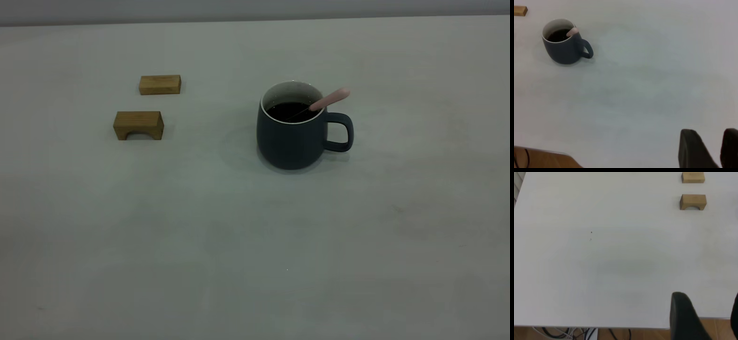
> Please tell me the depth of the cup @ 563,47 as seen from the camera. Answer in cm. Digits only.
52.1
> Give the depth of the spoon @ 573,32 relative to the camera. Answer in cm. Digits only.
52.0
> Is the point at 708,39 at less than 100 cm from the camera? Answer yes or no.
Yes.
